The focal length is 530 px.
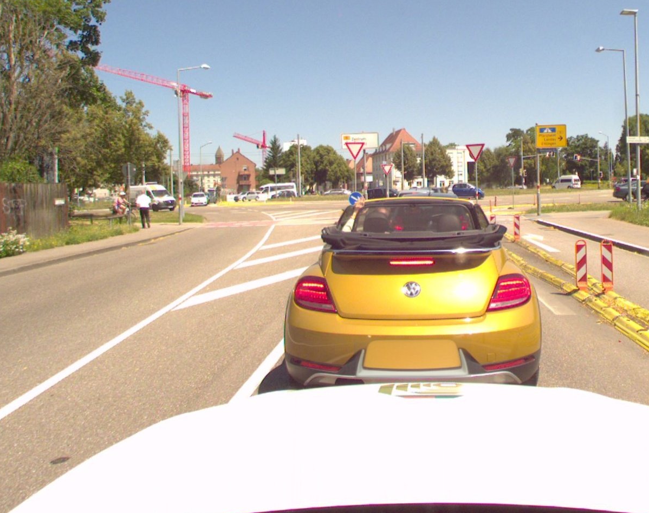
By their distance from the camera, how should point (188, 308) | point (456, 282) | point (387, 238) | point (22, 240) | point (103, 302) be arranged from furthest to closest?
1. point (22, 240)
2. point (103, 302)
3. point (188, 308)
4. point (387, 238)
5. point (456, 282)

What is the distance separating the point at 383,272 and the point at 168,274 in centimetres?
833

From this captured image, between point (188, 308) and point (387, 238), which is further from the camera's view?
point (188, 308)

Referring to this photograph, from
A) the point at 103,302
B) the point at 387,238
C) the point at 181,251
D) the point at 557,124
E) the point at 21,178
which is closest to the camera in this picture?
the point at 387,238

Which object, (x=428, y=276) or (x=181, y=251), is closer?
(x=428, y=276)

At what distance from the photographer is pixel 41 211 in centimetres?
1885

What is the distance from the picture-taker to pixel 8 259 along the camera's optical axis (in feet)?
50.6

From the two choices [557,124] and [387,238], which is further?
[557,124]

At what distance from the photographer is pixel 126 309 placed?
312 inches

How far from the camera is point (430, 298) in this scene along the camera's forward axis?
10.9 ft

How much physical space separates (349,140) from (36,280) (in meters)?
16.2

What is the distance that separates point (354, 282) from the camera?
11.6 ft

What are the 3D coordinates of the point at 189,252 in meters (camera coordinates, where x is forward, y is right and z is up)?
(15.33, -3.48, 0.20)

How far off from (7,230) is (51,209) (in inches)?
88.9

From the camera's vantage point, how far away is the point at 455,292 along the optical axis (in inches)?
131

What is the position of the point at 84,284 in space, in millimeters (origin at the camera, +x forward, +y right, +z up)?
(10637, -4203, -419)

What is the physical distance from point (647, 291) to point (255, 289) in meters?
5.82

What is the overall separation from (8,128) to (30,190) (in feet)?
9.11

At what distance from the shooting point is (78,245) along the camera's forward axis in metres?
18.6

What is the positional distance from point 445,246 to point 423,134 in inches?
2891

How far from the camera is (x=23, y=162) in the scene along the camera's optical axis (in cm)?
1958

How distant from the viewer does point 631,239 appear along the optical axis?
40.2 feet

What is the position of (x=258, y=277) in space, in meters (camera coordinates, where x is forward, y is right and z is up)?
(9.89, -1.06, -0.32)
